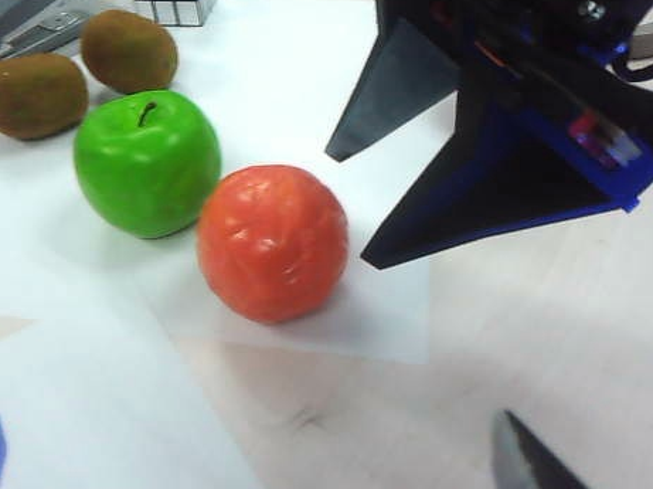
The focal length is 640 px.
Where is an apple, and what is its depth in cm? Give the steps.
Location: (146, 152)
Endpoints: (81, 187), (217, 141)
Apparent span = √((217 − 81)² + (187 − 141)²) = 144 px
Physical span ≈ 7.6 cm
Depth = focal length × physical span ÷ apparent span = 640 × 7.6 ÷ 144 = 33.8 cm
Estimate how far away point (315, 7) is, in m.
0.585
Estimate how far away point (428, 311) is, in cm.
32.5
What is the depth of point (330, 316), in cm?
32.5
